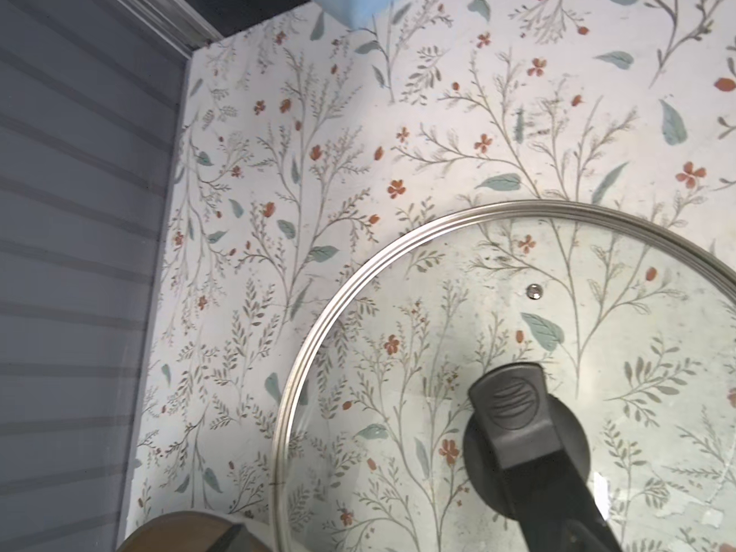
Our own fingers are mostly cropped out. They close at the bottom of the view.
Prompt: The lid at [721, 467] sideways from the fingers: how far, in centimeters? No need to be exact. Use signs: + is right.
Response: +18

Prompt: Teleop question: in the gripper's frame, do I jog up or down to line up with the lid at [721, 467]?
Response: down

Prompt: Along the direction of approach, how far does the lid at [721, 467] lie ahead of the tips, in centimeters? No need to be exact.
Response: 9

